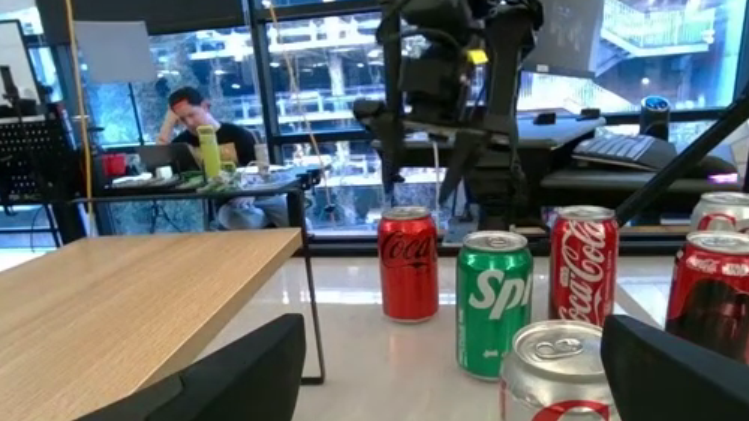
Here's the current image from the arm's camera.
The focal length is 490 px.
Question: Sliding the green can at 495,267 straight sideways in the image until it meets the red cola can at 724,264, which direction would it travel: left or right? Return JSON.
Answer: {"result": "right"}

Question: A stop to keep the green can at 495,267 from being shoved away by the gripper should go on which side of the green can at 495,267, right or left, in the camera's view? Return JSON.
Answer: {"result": "right"}

